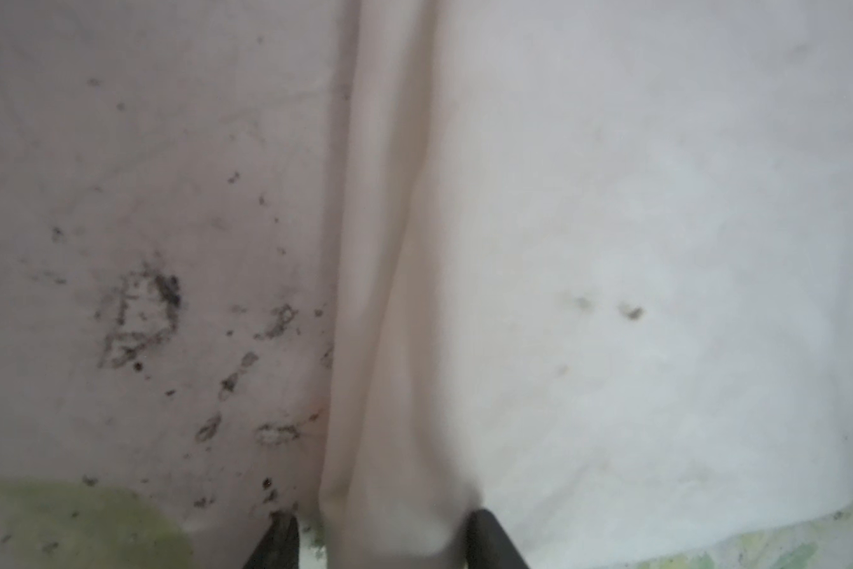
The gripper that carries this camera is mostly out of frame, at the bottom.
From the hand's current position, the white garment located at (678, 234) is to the right.
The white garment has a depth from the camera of 0.087 m.
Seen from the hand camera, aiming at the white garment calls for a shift up.
